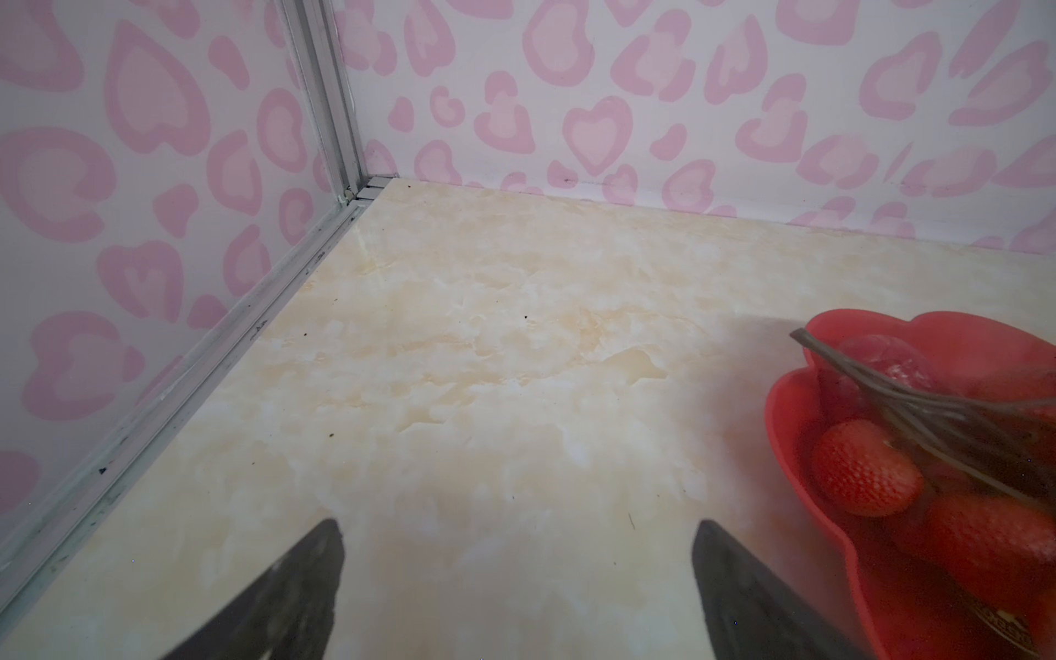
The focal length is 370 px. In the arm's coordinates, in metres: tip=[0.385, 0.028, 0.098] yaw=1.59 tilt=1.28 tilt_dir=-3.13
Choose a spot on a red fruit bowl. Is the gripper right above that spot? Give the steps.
Red fruit bowl: pixel (918, 622)
Spot straight below the gripper: (502, 624)
Offset right in the image ~ 0.185 m
Offset up in the image ~ 0.000 m
Image right, in the arm's axes = (cos(yaw), sin(yaw)) = (cos(1.59), sin(1.59)) = (-0.019, 1.000)
Image up, in the arm's axes = (-sin(yaw), cos(yaw)) = (-1.000, -0.019)
Move = offset right * image right + offset up * image up = 0.185 * (-0.019, 1.000) + 0.000 * (-1.000, -0.019) = (-0.004, 0.185) m
Goal = tip + move = (0.385, 0.028) + (-0.004, 0.185) = (0.381, 0.213) m
Distance to move = sqrt((-0.004)**2 + 0.185**2) = 0.185 m
Lined up (within 0.02 m)? 0.185 >= 0.02, so no
